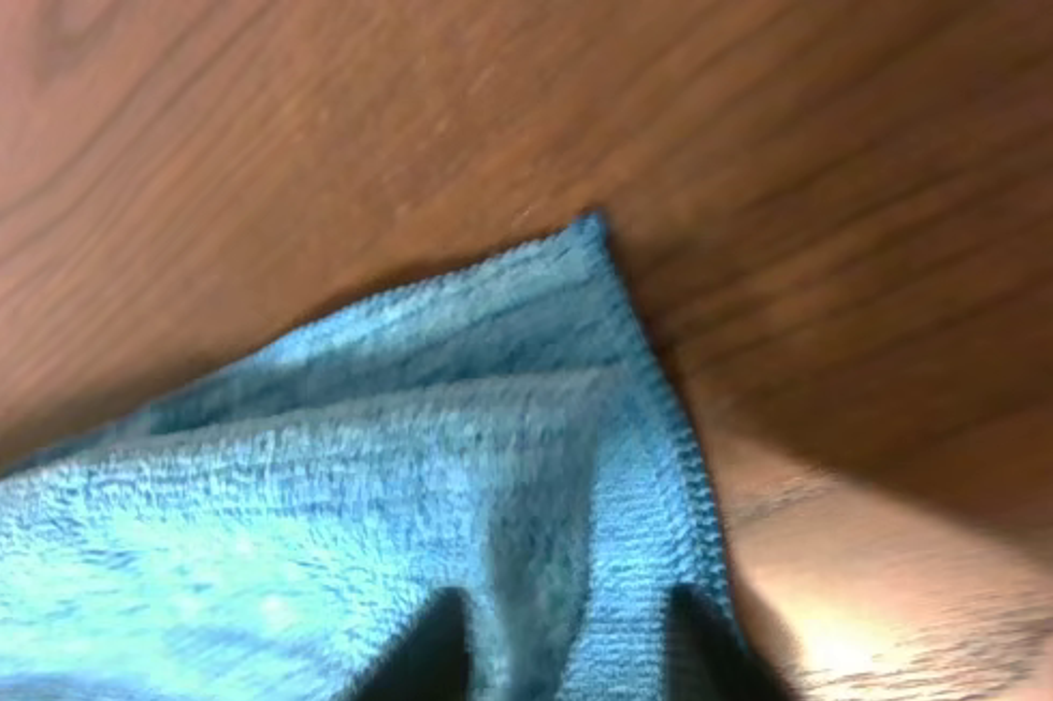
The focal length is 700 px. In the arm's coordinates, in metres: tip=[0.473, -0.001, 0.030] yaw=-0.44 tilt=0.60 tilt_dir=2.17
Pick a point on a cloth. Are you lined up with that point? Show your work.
Cloth: at (155, 594)
Spot straight below the gripper: (654, 557)
Offset right in the image ≈ -0.128 m
Offset up in the image ≈ -0.031 m
Image right, in the arm's axes = (cos(yaw), sin(yaw)) = (cos(-0.44), sin(-0.44)) = (0.905, -0.426)
Image up, in the arm's axes = (-sin(yaw), cos(yaw)) = (0.426, 0.905)
Move = offset right × image right + offset up × image up = -0.128 × (0.905, -0.426) + (-0.031) × (0.426, 0.905) = (-0.129, 0.026) m
Target = tip + move = (0.473, -0.001) + (-0.129, 0.026) = (0.344, 0.025) m
Length of the move = √((-0.129)² + 0.026²) = 0.132 m
Lined up (within 0.02 m)? 0.132 ≥ 0.02, so no
